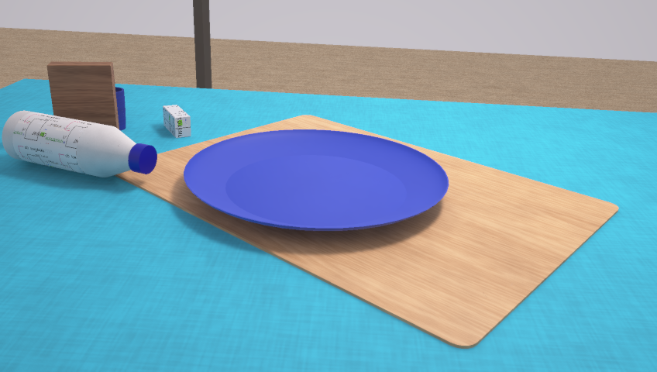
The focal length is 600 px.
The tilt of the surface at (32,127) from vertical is 46°.
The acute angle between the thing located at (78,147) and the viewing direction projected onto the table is 70°.
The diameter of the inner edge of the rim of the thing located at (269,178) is 268 millimeters.
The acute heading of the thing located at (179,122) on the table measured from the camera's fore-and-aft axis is 30°.
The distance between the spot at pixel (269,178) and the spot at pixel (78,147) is 195 millimeters.
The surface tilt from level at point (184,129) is 90°.
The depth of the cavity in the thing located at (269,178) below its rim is 19 millimeters.
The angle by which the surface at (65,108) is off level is 90°.
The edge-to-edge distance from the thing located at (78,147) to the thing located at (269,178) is 32 millimeters.
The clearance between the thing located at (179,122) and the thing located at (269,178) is 92 millimeters.
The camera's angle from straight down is 67°.
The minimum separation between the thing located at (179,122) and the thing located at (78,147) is 115 millimeters.
